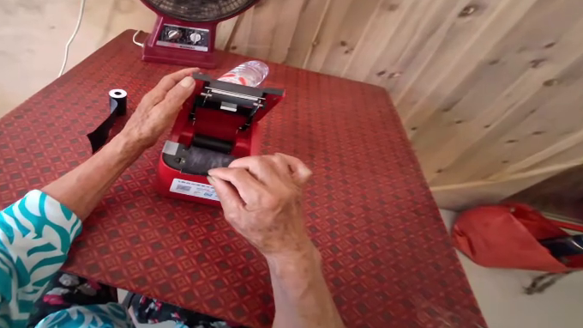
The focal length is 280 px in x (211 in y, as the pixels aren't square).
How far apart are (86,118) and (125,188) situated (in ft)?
0.620

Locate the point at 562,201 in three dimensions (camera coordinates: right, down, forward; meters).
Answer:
(1.400, 0.247, 2.320)

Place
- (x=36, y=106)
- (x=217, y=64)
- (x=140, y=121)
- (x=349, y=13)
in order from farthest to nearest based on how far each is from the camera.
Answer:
(x=349, y=13) > (x=217, y=64) > (x=36, y=106) > (x=140, y=121)

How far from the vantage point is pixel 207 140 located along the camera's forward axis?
391 mm

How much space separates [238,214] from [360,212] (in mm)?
274

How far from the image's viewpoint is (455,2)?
850 mm

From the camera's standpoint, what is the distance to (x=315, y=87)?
0.722 meters

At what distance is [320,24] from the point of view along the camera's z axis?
81.1cm

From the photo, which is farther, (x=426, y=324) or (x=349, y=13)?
(x=349, y=13)

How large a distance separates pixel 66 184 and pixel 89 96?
0.956ft

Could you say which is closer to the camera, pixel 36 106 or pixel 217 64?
pixel 36 106

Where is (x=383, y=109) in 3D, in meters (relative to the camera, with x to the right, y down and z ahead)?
(0.196, -0.173, 0.765)

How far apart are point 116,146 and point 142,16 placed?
80.3 cm

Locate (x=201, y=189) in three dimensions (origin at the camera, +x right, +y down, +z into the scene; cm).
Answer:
(-10.3, 4.2, 32.2)

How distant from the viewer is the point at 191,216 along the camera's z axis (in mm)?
355

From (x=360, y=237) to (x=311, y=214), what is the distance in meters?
0.073

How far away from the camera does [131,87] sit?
0.462 metres

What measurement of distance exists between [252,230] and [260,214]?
0.98 inches

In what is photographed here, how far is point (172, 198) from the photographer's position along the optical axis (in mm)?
356

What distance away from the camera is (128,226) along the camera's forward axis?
306 mm

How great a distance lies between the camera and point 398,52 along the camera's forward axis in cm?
94.5

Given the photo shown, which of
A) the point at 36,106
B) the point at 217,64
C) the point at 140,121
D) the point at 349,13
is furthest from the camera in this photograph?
the point at 349,13
